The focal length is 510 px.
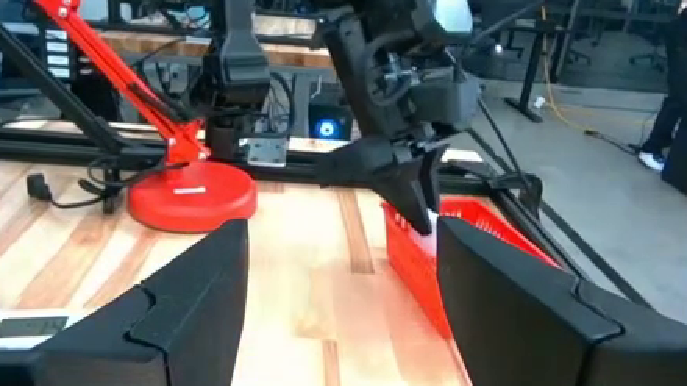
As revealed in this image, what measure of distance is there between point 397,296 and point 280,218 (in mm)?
176

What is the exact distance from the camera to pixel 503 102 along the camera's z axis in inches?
188.92

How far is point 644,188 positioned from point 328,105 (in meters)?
2.189

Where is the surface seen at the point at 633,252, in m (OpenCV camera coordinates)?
(1.331, 0.269, 2.474)

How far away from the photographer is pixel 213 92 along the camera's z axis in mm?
593

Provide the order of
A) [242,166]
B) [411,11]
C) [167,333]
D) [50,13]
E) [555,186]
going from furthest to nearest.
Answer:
[555,186]
[242,166]
[50,13]
[411,11]
[167,333]

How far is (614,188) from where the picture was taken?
10.520 ft

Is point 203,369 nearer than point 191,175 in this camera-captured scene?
Yes

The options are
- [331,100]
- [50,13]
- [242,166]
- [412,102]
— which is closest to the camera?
[412,102]

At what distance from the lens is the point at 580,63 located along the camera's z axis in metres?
4.621

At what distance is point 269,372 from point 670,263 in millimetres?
2559

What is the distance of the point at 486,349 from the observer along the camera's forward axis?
0.088 m

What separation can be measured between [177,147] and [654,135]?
144.40 inches

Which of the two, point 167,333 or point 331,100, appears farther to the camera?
point 331,100

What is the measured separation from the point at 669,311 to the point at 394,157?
2088 mm

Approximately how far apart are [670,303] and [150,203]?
7.233 ft

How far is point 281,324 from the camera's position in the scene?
1.380 feet

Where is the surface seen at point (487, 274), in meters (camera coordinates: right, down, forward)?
(0.023, 0.013, 0.085)

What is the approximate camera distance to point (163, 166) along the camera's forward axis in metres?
0.567

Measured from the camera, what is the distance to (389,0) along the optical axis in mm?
409

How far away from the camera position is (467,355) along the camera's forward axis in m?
0.095

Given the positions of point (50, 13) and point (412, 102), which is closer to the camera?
point (412, 102)

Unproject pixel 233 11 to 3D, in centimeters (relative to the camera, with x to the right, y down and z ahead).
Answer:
(-13.0, -21.3, 58.0)
